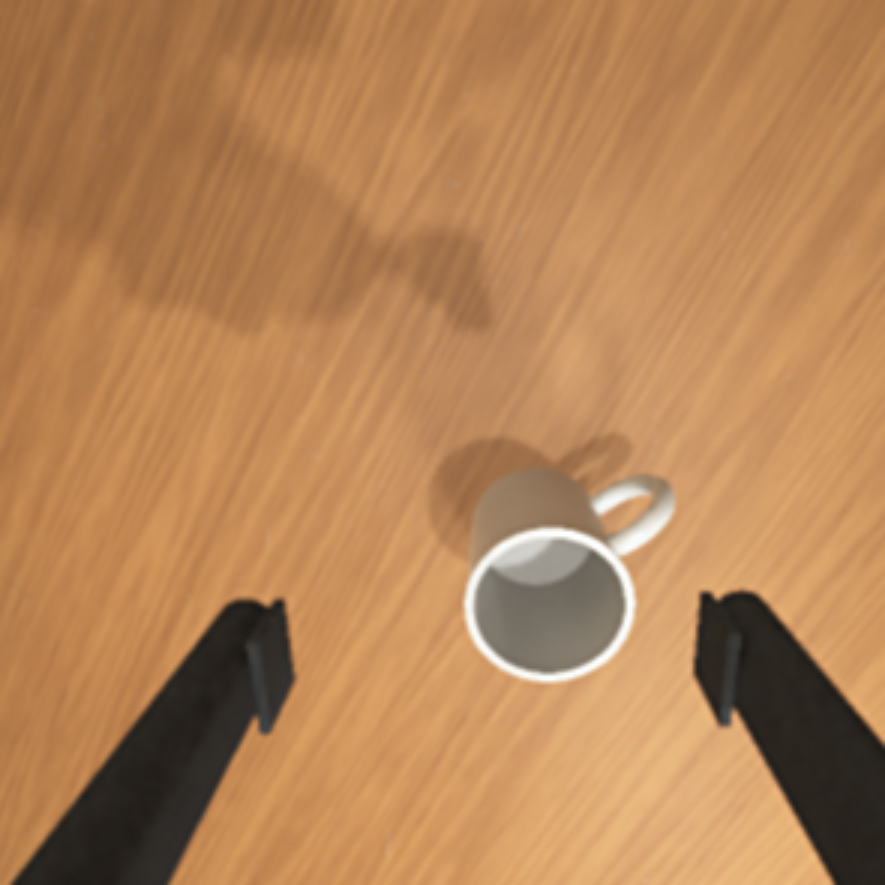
Question: how far is the mug at (556, 580) away from the gripper tips
Measure in centimetres.
Answer: 22.4 cm

Question: Which way, and how far, should the hand shift sideways to be centered on the spot at (61, 412)? Measure in centimetres.
Answer: 23.0 cm to the left

Question: How far sideways must you move the gripper to be aligned with the spot at (73, 202)? Measure in centimetres.
Answer: 20.5 cm to the left

Question: Determine how far the end effector tips are from the spot at (526, 544). Measure in centimetres.
Answer: 21.4 cm

Question: Check the wrist cam and decide if the hand goes up or down to aim at the spot at (73, 202).
Answer: Up

